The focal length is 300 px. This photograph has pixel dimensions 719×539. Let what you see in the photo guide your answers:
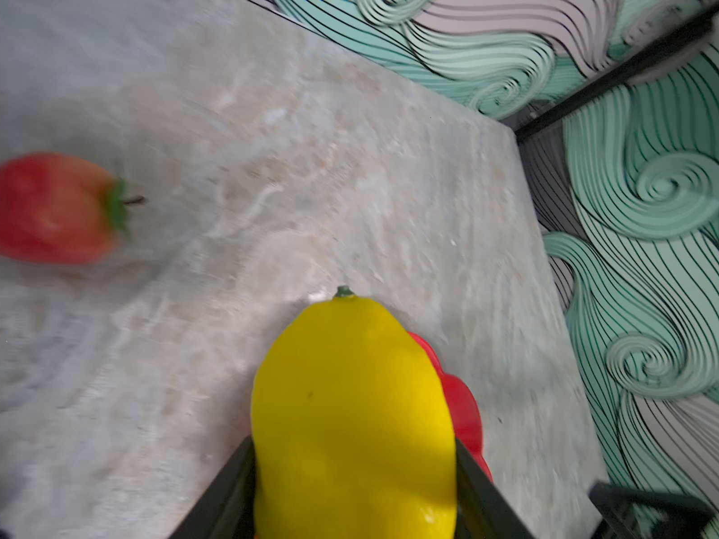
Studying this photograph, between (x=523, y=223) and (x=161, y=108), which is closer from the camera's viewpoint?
(x=161, y=108)

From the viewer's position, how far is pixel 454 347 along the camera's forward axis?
1.265 feet

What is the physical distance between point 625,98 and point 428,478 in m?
0.79

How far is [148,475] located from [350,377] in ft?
0.65

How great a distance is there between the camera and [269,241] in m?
0.27

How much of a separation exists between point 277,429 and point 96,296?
7.57 inches

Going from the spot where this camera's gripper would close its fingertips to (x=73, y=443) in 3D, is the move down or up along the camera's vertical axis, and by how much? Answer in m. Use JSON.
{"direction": "down", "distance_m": 0.044}

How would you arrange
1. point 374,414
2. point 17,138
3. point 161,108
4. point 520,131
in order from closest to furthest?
point 374,414 → point 17,138 → point 161,108 → point 520,131

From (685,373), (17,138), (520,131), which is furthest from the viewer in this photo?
(520,131)

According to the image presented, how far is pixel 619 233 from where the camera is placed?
609mm

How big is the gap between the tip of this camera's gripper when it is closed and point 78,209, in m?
0.18

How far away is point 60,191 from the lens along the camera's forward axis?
15.6 centimetres

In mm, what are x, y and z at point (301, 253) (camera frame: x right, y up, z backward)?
(-56, 14, -290)

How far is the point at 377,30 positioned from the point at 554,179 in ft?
1.62

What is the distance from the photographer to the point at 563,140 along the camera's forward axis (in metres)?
0.67

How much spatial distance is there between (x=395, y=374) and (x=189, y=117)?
27.8 cm

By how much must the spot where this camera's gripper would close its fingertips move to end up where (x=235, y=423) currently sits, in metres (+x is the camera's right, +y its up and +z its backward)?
(-0.090, -0.057, -0.127)

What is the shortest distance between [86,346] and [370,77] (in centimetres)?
41.7

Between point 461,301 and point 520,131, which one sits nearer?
point 461,301

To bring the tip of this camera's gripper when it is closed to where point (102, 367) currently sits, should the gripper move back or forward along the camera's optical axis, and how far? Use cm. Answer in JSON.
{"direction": "forward", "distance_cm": 9.1}

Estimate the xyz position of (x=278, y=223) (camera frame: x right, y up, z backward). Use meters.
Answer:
(-0.077, 0.040, -0.283)

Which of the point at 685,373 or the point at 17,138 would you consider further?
the point at 685,373

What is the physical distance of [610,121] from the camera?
60.8 centimetres

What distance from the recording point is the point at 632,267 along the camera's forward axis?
59.8 cm

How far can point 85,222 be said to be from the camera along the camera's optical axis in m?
0.16

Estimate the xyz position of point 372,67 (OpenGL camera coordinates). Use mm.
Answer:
(17, 264, -427)

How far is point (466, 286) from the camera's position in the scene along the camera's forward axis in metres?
0.44
